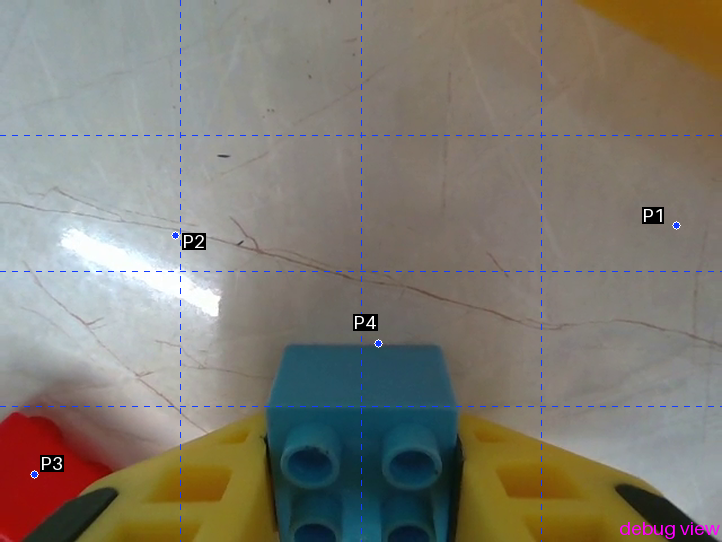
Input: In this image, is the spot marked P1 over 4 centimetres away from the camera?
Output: yep
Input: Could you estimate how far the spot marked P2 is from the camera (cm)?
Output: approximately 8.1 centimetres
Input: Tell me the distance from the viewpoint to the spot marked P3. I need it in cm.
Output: approximately 8.7 centimetres
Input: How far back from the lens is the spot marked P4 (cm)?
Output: approximately 8.9 centimetres
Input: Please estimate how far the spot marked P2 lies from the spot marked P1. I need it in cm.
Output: approximately 9.1 centimetres
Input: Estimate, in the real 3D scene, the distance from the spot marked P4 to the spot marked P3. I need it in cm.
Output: approximately 7.3 centimetres
